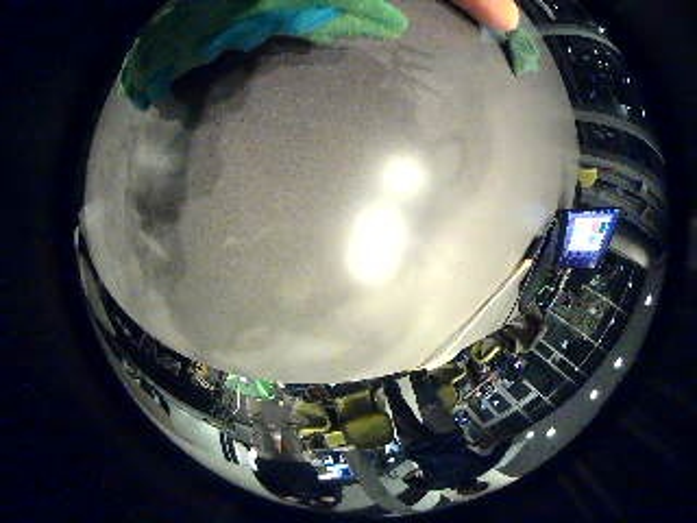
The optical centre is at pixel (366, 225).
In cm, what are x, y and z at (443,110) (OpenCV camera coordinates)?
(5.1, -7.5, 9.4)

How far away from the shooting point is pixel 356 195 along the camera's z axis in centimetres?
9.1

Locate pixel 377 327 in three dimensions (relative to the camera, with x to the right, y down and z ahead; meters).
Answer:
(0.008, 0.100, 0.130)

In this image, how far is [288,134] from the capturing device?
0.231 ft

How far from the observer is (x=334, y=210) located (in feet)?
0.293

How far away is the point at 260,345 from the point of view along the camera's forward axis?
0.314 ft

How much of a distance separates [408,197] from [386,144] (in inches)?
1.39

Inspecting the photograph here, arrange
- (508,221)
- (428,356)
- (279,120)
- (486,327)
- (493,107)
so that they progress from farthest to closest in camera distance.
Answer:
(486,327) > (428,356) > (508,221) > (493,107) > (279,120)

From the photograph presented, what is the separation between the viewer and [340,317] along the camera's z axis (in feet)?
0.368

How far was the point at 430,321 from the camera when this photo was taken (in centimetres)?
15.8

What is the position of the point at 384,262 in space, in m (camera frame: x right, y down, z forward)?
(0.011, 0.031, 0.111)

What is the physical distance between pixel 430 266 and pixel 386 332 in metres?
0.078

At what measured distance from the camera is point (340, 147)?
0.265ft

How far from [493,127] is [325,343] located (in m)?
0.245

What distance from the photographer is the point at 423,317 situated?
0.150 m

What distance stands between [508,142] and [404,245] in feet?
0.520

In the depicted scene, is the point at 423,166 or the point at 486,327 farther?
the point at 486,327

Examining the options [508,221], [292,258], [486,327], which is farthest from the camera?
[486,327]

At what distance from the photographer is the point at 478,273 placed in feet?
0.543

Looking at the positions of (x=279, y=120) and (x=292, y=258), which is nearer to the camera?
(x=279, y=120)

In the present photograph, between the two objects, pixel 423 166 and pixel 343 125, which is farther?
pixel 423 166

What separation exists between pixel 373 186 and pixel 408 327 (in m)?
0.148

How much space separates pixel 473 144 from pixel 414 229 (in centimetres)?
8.5
